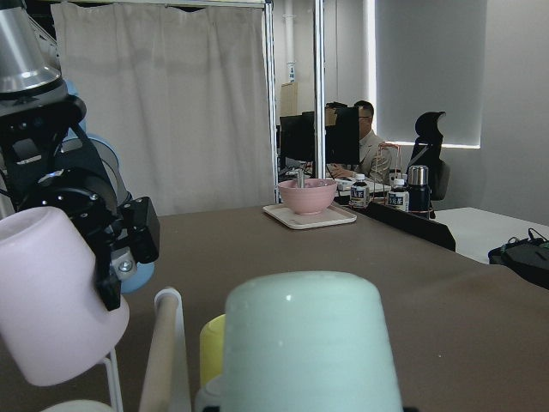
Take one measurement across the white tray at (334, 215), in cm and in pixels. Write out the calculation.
Actual size: about 26.2 cm
Opposite edges: (271, 216), (356, 217)
Apparent size = sqrt((356 - 271)^2 + (217 - 216)^2) = 85 px
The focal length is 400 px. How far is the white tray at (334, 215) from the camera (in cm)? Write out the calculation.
Distance from the camera = focal length * actual size / apparent size = 400 * 26.2 / 85 = 123.3 cm
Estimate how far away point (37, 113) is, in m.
0.32
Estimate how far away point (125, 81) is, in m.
1.80
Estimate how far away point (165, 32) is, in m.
1.82
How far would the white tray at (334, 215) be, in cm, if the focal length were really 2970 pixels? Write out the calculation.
Distance from the camera = focal length * actual size / apparent size = 2970 * 26.2 / 85 = 915.5 cm
